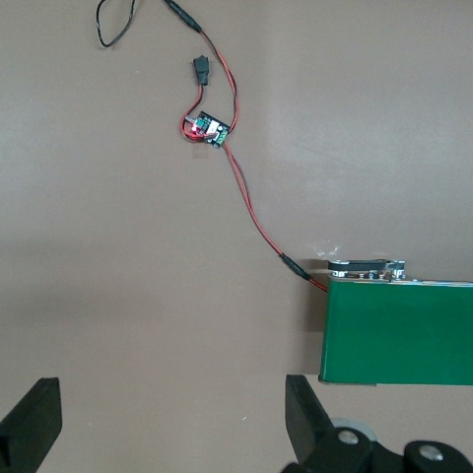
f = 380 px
how much do we translate the arm in the plane normal to the approach direction to target the small circuit board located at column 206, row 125

20mm right / 193mm up

How much more must the gripper move forward for its fingers to be level with the small circuit board?

404mm

